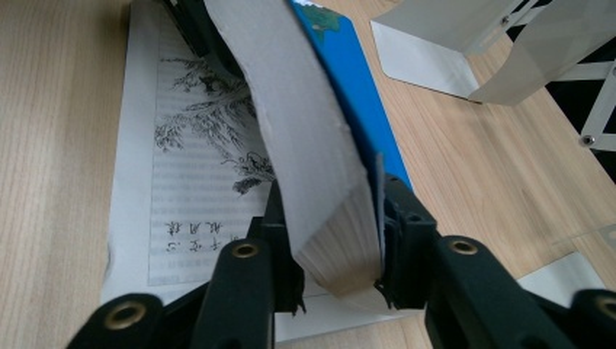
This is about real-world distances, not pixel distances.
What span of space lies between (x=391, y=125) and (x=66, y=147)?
22.8cm

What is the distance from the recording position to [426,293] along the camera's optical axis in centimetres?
7.9

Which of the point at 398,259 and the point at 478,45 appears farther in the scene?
the point at 478,45

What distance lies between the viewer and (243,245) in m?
0.07

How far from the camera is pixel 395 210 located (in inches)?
3.26

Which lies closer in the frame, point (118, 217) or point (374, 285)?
point (374, 285)

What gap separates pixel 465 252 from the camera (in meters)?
0.07

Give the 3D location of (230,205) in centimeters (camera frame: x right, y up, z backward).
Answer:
(-4.5, -1.8, -18.3)

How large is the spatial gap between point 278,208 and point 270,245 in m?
0.01

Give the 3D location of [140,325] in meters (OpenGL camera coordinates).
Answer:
(-0.029, -0.026, -0.054)

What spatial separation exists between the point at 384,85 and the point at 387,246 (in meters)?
0.24

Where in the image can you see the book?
(305, 159)

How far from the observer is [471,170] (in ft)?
0.94

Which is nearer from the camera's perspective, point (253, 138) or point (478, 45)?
point (253, 138)

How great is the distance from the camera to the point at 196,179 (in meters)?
0.18

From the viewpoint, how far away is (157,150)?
183mm

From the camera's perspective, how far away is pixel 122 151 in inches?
6.88
